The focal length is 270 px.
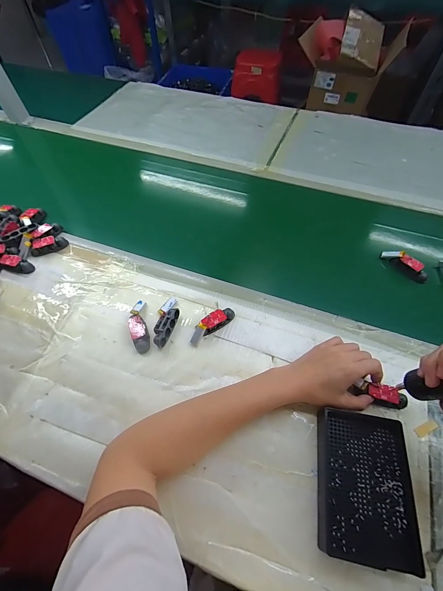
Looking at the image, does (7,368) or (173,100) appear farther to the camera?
(173,100)

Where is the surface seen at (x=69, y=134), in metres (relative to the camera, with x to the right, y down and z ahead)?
(-0.414, -0.439, 0.745)

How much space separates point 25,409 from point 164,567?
27.4 cm

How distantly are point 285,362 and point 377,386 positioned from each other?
117 mm

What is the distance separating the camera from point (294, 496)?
0.306m

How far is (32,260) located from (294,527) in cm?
56.2

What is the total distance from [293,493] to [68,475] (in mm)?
262

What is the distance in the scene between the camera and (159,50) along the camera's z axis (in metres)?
2.060

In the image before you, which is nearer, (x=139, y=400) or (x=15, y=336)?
(x=139, y=400)

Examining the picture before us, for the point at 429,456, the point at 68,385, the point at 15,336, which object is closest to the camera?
the point at 429,456

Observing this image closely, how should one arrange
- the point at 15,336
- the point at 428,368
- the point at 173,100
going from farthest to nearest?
the point at 173,100
the point at 15,336
the point at 428,368

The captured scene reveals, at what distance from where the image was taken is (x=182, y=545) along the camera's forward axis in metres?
0.287

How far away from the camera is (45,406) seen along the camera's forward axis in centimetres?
36.4

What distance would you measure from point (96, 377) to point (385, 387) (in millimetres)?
387

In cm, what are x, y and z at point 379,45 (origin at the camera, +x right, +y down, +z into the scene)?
(91.7, -145.0, 158.3)

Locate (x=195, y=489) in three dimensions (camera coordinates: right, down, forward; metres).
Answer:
(-0.029, 0.222, 0.313)

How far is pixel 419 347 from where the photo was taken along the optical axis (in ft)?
1.290

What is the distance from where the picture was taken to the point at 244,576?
0.902 ft

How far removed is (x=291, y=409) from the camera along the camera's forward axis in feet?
1.162

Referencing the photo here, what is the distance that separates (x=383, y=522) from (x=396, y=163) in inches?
28.17

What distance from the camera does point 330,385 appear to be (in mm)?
330

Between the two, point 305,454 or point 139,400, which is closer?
point 305,454

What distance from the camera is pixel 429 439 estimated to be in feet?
1.089
